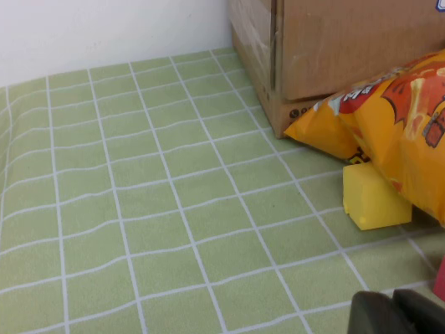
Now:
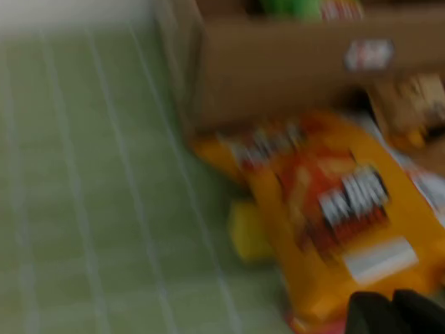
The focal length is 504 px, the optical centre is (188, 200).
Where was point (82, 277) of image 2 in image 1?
[181, 252]
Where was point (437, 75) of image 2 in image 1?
out of view
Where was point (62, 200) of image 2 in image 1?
[158, 191]
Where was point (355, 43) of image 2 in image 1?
out of view
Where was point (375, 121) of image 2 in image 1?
out of view
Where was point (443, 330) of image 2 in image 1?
on the gripper
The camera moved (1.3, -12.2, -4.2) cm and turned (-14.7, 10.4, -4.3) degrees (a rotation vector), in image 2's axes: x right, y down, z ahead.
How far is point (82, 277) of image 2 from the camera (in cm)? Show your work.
In image 1: (181, 252)
Lens distortion: small
Corrected for the turn = (181, 252) rotated by (14.7, -10.4, 4.3) degrees = (88, 117)
Disparity in y = 117 - 277 = -160 px
Pixels from centre = 117 - 200 = -83 px
Depth = (focal length * move down - pixels from centre * move ahead) / disparity = (504 * (-12.2) - (-83) * (-4.2)) / (-160) = (-6148.8 - 348.6) / (-160) = -6497.4 / (-160) = 40.6 cm
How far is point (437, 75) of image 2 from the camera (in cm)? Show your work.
In image 1: out of view, so can't triangulate
Estimated depth ≈ 46.4 cm
